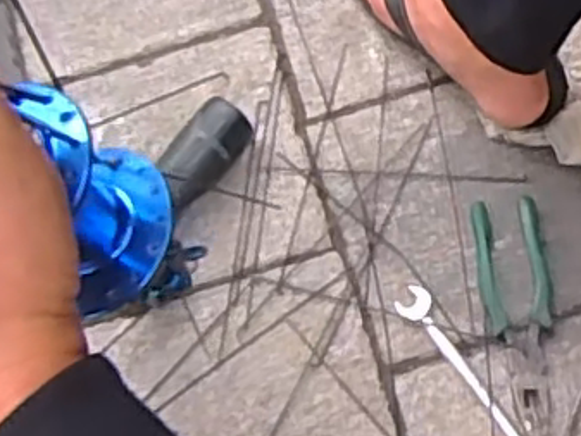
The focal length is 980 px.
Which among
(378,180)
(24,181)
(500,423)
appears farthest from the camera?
(378,180)

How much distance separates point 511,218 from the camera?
871 mm

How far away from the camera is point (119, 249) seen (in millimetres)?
374

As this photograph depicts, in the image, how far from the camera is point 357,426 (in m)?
0.827

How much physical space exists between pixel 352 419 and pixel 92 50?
1.467 feet

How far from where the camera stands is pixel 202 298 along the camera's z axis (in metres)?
0.880

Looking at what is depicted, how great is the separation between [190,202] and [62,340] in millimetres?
622

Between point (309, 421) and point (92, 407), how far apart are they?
0.574 m

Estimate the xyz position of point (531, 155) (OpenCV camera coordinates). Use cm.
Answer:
(22.1, -5.7, 88.4)

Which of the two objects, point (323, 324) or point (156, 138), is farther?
point (156, 138)

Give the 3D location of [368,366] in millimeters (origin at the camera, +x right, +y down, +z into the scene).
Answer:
(67, 127, 842)

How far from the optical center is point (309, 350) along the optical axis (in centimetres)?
85.4

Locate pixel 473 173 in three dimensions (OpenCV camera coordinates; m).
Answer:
(0.168, -0.041, 0.893)

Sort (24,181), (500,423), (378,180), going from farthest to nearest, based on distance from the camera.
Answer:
(378,180) → (500,423) → (24,181)

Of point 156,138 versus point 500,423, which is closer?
point 500,423

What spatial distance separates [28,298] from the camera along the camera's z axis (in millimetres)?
271

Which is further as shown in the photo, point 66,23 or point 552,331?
point 66,23

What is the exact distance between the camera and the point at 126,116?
38.00 inches

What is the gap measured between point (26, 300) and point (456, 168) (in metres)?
0.668

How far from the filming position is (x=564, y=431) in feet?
2.615

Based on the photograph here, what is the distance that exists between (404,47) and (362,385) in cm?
32.9

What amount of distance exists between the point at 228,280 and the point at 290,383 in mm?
110

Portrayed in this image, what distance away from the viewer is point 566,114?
2.809 feet
